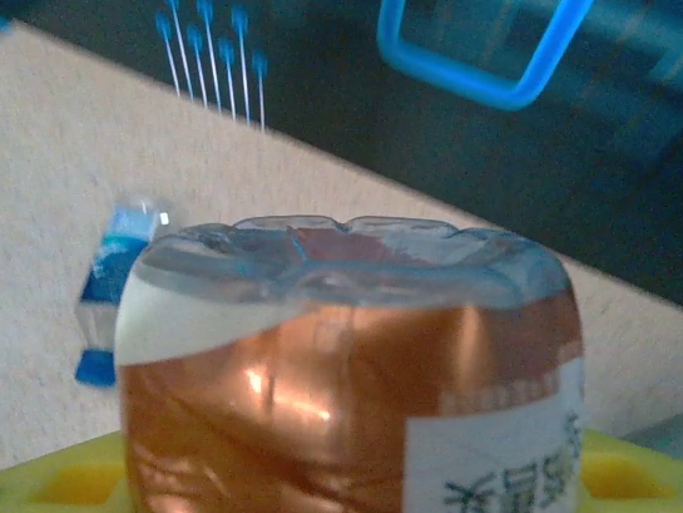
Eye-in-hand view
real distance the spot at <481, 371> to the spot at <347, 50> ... 398 millimetres
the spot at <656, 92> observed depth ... 323 millimetres
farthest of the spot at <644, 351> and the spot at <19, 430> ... The spot at <644, 351>
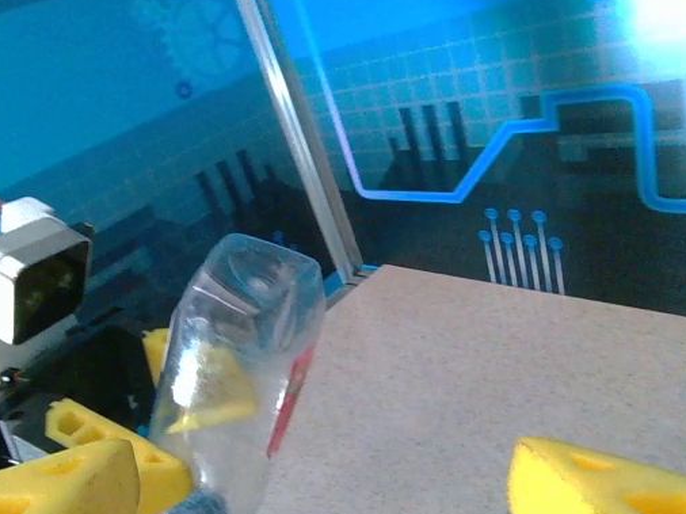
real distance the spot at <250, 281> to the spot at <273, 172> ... 784 millimetres
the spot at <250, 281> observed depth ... 196 millimetres
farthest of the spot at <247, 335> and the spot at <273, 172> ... The spot at <273, 172>
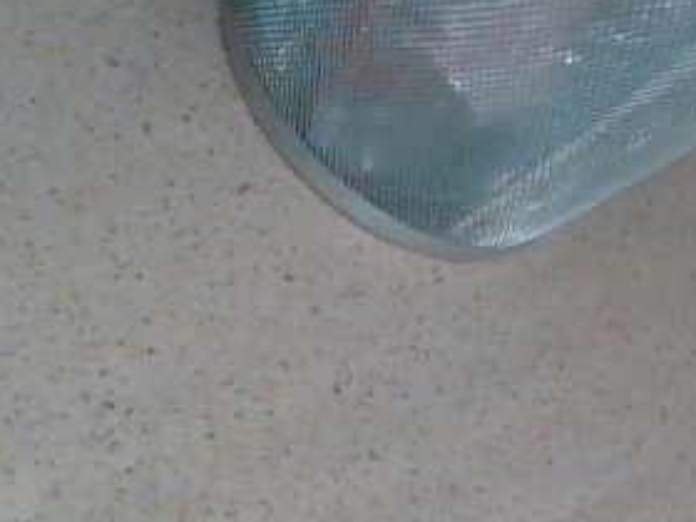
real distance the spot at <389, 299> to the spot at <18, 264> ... 161 millimetres
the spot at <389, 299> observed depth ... 448 millimetres
